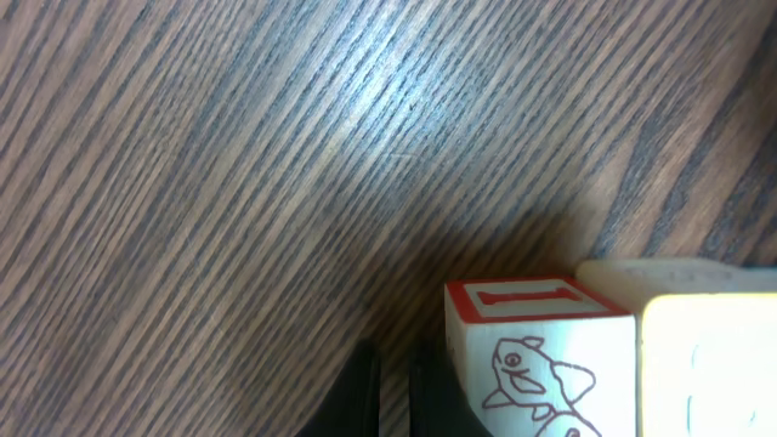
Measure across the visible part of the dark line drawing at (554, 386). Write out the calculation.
Actual size ≈ 1.6 cm
Edge pixels: (498, 386), (594, 386)
Size in pixels = 594 − 498 = 96 px
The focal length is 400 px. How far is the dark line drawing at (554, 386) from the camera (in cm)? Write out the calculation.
Depth = focal length × actual size / size in pixels = 400 × 1.6 / 96 = 6.7 cm
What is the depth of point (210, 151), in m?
0.100
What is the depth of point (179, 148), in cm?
10.0
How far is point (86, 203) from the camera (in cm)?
10.4
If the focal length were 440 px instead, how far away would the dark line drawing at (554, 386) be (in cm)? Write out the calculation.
Depth = focal length × actual size / size in pixels = 440 × 1.6 / 96 = 7.3 cm
